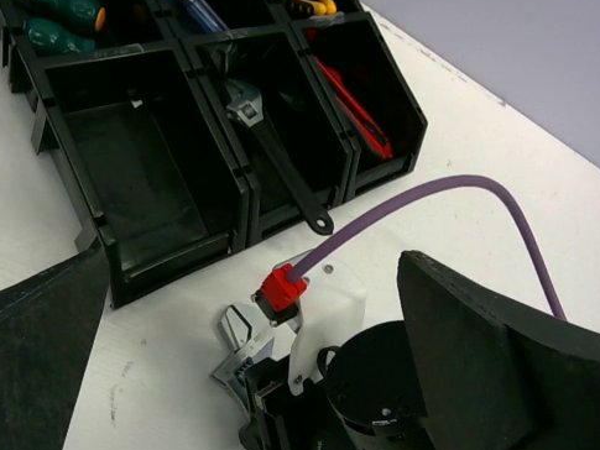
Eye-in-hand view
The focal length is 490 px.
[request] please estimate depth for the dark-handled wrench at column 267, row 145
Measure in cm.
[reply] 45.1 centimetres.
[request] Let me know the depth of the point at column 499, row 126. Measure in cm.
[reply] 72.4 centimetres.
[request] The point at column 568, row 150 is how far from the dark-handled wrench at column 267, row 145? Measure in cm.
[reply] 58.7 centimetres.
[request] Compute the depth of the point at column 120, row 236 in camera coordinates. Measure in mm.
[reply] 386 millimetres.
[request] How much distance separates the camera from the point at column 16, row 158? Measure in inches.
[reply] 14.4 inches.
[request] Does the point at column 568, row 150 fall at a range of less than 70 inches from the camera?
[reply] Yes.
